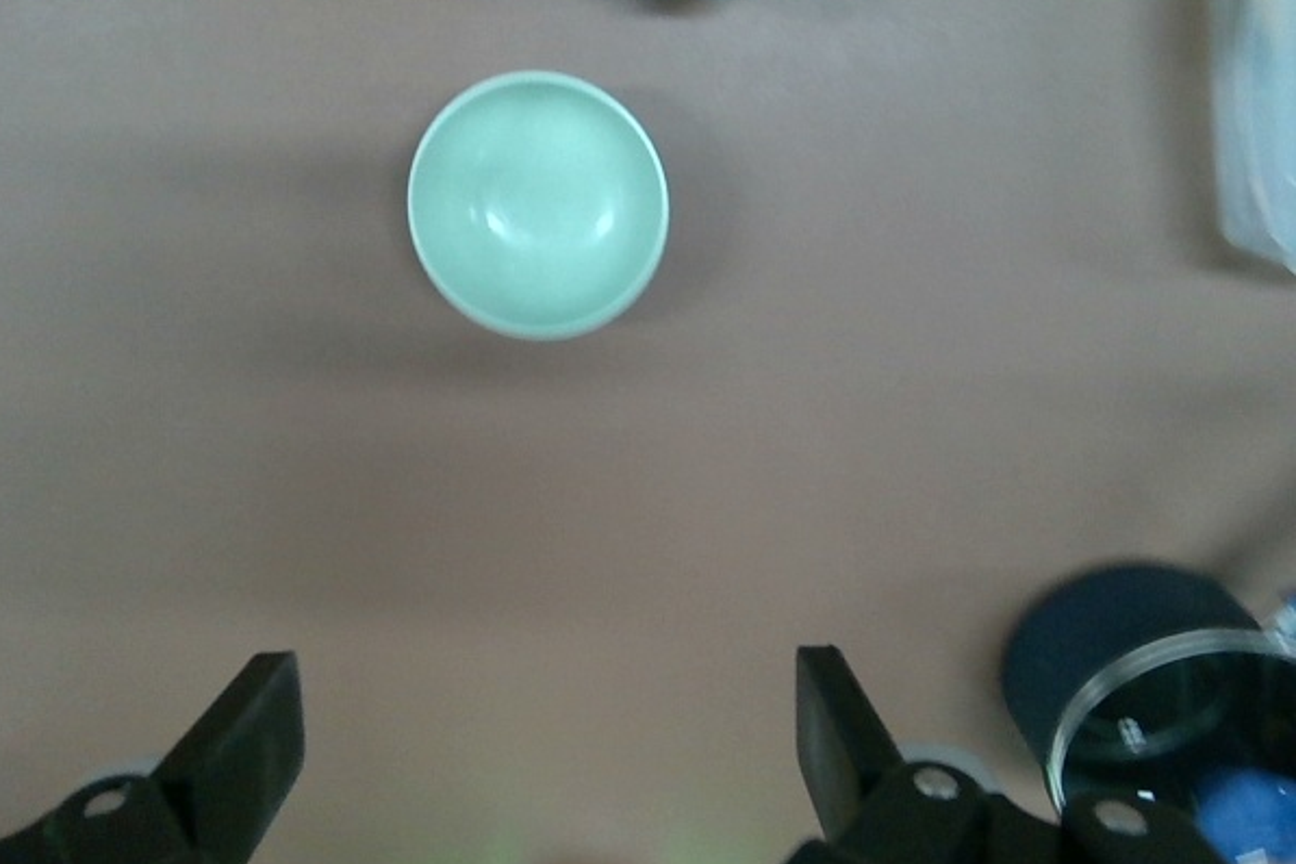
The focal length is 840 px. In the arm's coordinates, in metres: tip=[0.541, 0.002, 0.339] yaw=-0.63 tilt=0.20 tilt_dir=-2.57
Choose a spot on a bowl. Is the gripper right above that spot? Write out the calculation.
Bowl: pixel (537, 181)
Spot straight below the gripper: (622, 289)
Error right in the picture ≈ -0.050 m
Error up in the picture ≈ 0.056 m
Picture right, in the arm's axes = (cos(yaw), sin(yaw)) = (cos(-0.63), sin(-0.63)) = (0.808, -0.589)
Picture up, in the arm's axes = (-sin(yaw), cos(yaw)) = (0.589, 0.808)
Move = error right * picture right + error up * picture up = -0.050 * (0.808, -0.589) + 0.056 * (0.589, 0.808) = (-0.007, 0.075) m
Goal = tip + move = (0.541, 0.002) + (-0.007, 0.075) = (0.534, 0.077) m
Distance to move = sqrt((-0.007)^2 + 0.075^2) = 0.075 m
Lined up (within 0.02 m)? 0.075 >= 0.02, so no
